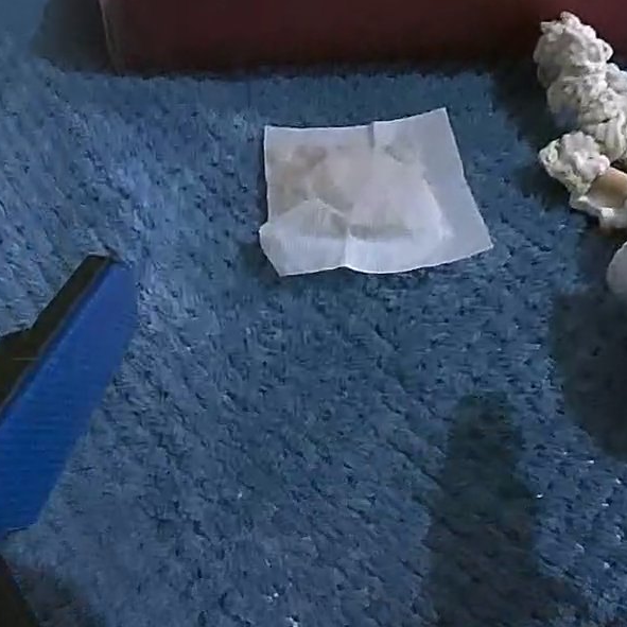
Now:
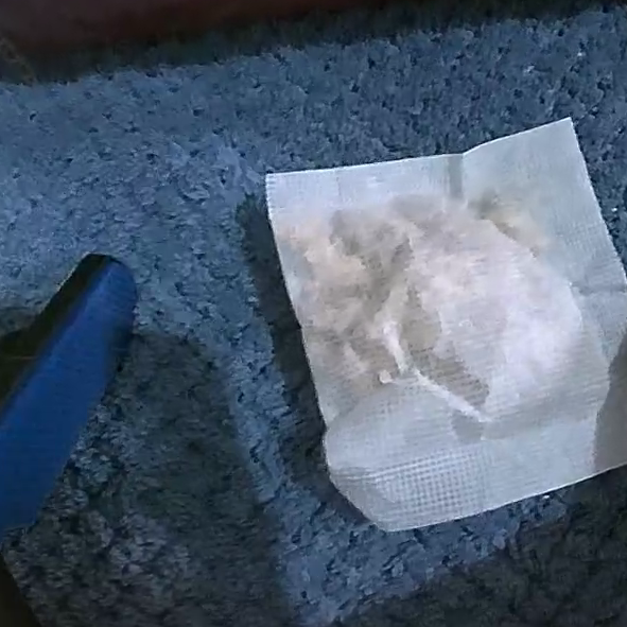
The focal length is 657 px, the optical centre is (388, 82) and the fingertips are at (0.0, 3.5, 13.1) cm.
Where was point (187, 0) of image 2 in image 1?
[230, 34]
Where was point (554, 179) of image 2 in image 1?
[426, 138]
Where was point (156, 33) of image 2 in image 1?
[203, 64]
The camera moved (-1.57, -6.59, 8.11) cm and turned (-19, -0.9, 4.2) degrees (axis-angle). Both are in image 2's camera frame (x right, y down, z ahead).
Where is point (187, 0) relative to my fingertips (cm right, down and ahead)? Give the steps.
In image 1: (230, 34)
Lens distortion: small
With the camera's turn undone = (230, 34) rotated by (19, 0.9, -4.2) degrees = (217, -186)
Shift in y = -186 - 0 = -186 px
Pixels from centre = -186 - 82 = -268 px
Depth = (focal length * move down - pixels from centre * move ahead) / shift = (657 * (-6.59) - (-268) * 8.11) / (-186) = (-4329.63 - (-2173.48)) / (-186) = -2156.15 / (-186) = 11.6 cm
Right of the camera ~ -3.7 cm
Down from the camera ~ -1.5 cm
From the fingertips = (right, down, depth) - fingertips = (-3.7, -1.5, 11.6) - (0.0, 3.5, 13.1) = (-3.7, -5.0, -1.5) cm
Is that point where the fingertips would close? no
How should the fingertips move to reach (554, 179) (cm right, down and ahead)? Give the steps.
In image 1: (426, 138)
Lens distortion: small
With the camera's turn undone = (426, 138) rotated by (19, 0.9, -4.2) degrees = (434, -87)
Shift in y = -87 - 179 = -266 px
Pixels from centre = -87 - 82 = -169 px
Depth = (focal length * move down - pixels from centre * move ahead) / shift = (657 * (-6.59) - (-169) * 8.11) / (-266) = (-4329.63 - (-1370.59)) / (-266) = -2959.04 / (-266) = 11.1 cm
Right of the camera = (x - centre x) * depth / focal length = (554 - 388) * 11.1 / 657 = 2.8 cm
Down from the camera = (y - centre y) * depth / focal length = (179 - 82) * 11.1 / 657 = 1.6 cm
From the fingertips = (right, down, depth) - fingertips = (2.8, 1.6, 11.1) - (0.0, 3.5, 13.1) = (2.8, -1.9, -2.0) cm
Is that point where the fingertips would close? no
